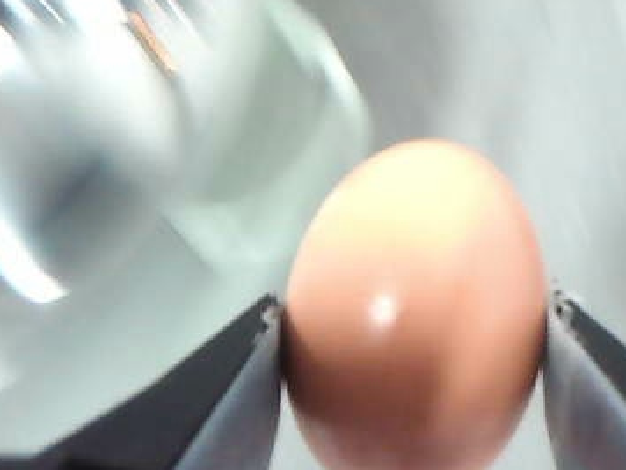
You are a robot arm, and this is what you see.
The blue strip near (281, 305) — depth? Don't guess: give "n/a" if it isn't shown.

n/a

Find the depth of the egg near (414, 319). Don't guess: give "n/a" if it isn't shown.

Roughly 0.107m from the viewpoint.

